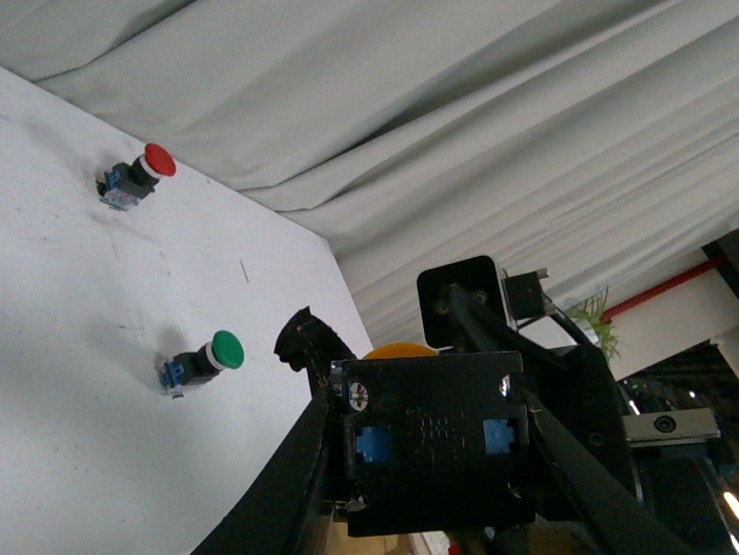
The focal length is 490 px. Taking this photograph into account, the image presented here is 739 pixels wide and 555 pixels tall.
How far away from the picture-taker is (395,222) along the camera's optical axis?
3.363 feet

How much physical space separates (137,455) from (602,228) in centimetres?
139.5

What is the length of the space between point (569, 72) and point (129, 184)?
0.651 m

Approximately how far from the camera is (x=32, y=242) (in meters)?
0.397

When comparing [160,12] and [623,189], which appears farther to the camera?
[623,189]

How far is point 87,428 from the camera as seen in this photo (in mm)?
360

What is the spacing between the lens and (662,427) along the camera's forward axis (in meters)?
0.173

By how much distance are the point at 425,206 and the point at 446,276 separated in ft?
2.583

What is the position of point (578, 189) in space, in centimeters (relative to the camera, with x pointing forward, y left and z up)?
(110.9, -48.3, 20.3)

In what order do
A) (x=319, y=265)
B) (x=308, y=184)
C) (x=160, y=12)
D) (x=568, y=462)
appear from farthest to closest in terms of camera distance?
(x=319, y=265)
(x=308, y=184)
(x=160, y=12)
(x=568, y=462)

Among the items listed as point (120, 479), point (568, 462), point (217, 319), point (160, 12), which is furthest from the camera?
point (217, 319)

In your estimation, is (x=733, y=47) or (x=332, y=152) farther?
(x=733, y=47)

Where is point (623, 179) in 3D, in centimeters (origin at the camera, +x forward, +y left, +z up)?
(111.8, -59.3, 22.8)

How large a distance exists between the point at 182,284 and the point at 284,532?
521mm

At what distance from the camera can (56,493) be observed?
31.8 centimetres

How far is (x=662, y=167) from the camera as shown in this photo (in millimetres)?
1177

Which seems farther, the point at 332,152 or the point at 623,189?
the point at 623,189

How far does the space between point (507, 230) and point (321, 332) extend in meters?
1.079

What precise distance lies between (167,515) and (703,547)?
0.369 meters

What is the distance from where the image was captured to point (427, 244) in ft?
3.496

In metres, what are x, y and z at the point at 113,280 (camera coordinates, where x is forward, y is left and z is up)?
(0.455, 0.241, -0.003)

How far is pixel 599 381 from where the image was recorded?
167 mm

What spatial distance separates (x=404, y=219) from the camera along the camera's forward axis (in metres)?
1.027
